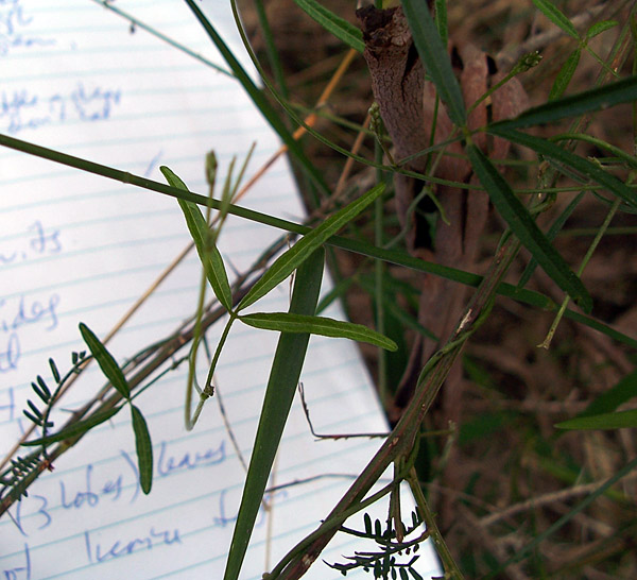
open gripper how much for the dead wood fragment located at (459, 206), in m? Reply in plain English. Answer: The physical width of the dead wood fragment located at (459, 206) comes out to 0.030 m.
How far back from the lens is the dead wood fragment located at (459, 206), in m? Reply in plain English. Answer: Measured from the camera, the dead wood fragment located at (459, 206) is 0.245 m away.
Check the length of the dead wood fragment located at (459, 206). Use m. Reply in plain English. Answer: A ruler laid along the dead wood fragment located at (459, 206) would read about 0.133 m.
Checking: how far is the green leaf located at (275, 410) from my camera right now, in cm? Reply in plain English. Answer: The distance from the camera to the green leaf located at (275, 410) is 21.6 cm.
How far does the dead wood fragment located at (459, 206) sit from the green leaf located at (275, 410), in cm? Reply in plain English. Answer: The green leaf located at (275, 410) and the dead wood fragment located at (459, 206) sit about 7.6 cm from each other.
